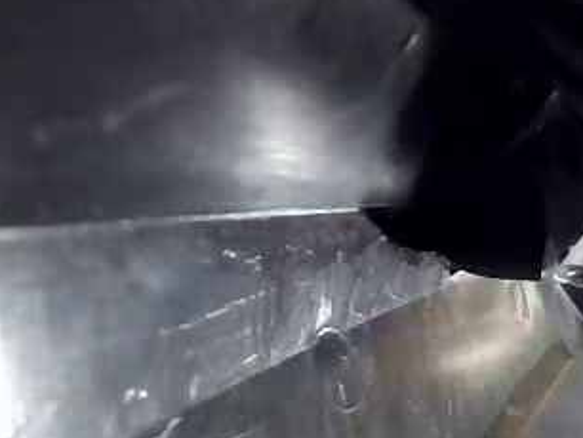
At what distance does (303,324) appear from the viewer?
3.99 inches

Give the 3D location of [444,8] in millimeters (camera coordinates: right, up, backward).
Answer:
(19, 25, -73)

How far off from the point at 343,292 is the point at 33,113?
0.061 metres

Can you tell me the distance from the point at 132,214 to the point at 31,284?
1.6 centimetres

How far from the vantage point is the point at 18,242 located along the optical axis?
73 millimetres

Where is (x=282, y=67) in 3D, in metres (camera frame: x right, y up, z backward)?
(-0.001, 0.020, -0.085)

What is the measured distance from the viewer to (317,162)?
0.106 m

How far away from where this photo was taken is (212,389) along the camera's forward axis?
0.281 ft

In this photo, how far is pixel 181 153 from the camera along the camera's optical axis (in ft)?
0.271

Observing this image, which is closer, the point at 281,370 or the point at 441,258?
the point at 281,370

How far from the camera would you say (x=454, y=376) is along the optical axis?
0.408 feet

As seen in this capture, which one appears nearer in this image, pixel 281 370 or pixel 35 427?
pixel 35 427

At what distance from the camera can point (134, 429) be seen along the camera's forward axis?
75mm

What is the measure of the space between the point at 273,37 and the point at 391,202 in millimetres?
49

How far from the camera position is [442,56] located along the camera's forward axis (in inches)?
3.33

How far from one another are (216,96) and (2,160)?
2.6cm

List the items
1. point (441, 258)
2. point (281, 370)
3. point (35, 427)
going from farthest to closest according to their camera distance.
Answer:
point (441, 258) > point (281, 370) > point (35, 427)

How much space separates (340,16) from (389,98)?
0.086 ft

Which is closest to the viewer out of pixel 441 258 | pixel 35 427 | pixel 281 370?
pixel 35 427

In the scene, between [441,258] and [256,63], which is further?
[441,258]

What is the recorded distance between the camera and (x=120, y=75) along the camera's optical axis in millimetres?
70

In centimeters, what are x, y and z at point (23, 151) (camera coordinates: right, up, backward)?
(-2.8, 0.7, -6.9)

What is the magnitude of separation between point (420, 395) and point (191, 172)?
0.065 meters
